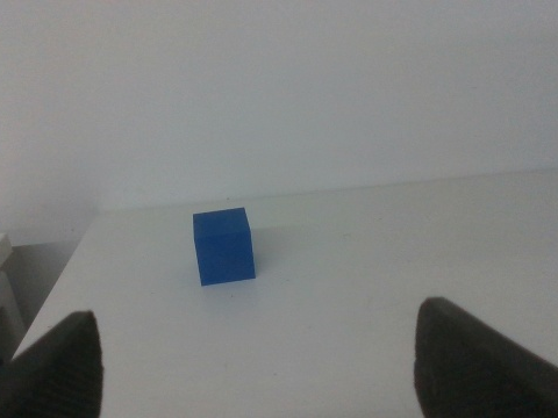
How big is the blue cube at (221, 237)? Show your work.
True size ≈ 6.9 cm
Edge pixels: (218, 211), (228, 282)
Apparent size = sqrt((228 - 218)^2 + (282 - 211)^2) = 72 px
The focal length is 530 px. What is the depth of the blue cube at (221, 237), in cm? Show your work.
Depth = focal length * true size / apparent size = 530 * 6.9 / 72 = 50.8 cm
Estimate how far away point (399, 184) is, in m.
0.661
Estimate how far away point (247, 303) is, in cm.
46.1
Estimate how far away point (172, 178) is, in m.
0.658
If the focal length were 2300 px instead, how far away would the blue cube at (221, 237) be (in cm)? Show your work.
Depth = focal length * true size / apparent size = 2300 * 6.9 / 72 = 220.4 cm
